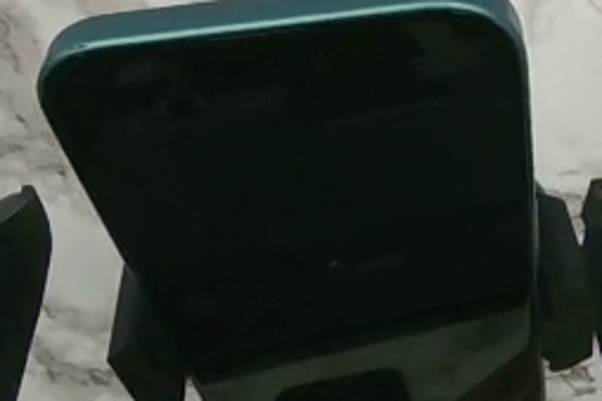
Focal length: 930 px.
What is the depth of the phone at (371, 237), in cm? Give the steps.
True span ≈ 6.6 cm
Endpoints: (123, 254), (535, 227)
Apparent span = √((535 - 123)² + (254 - 227)²) = 413 px
Distance = focal length × true span / apparent span = 930 × 6.6 / 413 = 14.9 cm
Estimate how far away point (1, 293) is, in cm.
13.2
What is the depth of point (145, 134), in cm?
13.3
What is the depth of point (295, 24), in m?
0.12
